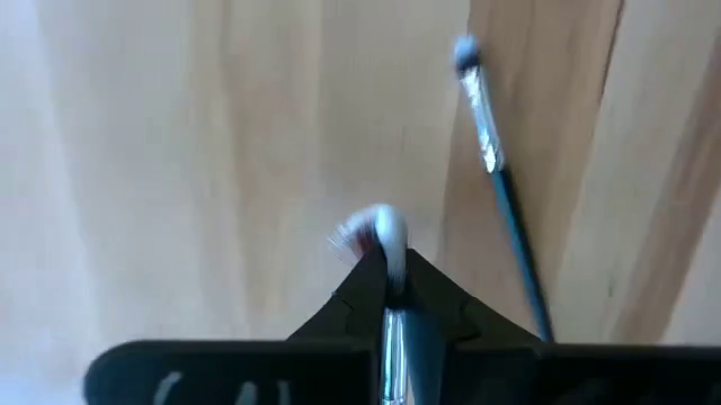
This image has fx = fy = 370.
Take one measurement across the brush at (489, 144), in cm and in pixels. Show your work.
Physical span ≈ 10.4 cm
Opposite edges: (462, 37), (537, 328)
Apparent span = √((537 − 462)² + (328 − 37)²) = 301 px
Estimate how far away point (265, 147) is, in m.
0.119
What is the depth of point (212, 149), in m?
0.120
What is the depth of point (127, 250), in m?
0.133
